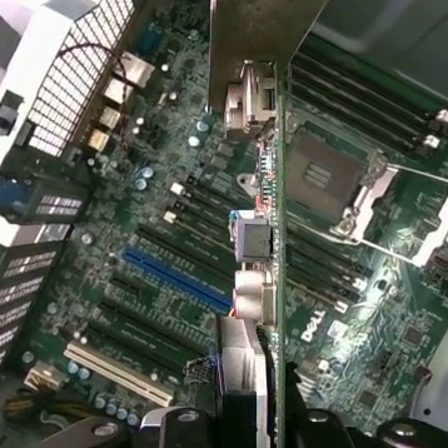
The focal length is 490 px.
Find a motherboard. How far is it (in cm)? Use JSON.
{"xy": [398, 205], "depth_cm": 36.7}
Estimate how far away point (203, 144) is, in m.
0.364
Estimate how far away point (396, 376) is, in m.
0.371
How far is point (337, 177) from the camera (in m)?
0.365
